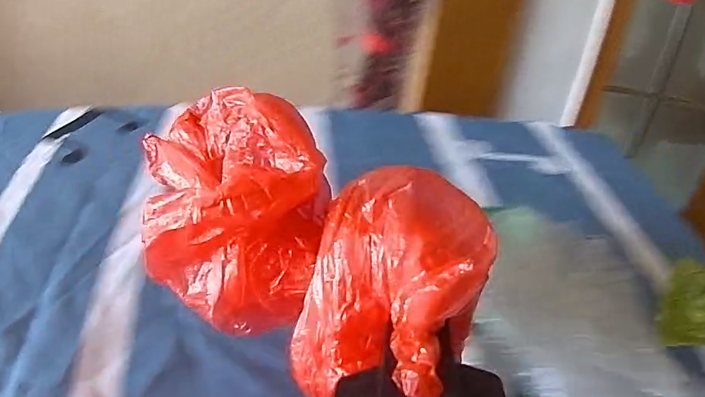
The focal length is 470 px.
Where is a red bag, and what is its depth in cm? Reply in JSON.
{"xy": [394, 272], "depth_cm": 10.9}
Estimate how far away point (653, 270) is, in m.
0.351
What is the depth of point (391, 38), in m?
0.496
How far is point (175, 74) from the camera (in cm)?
75.9
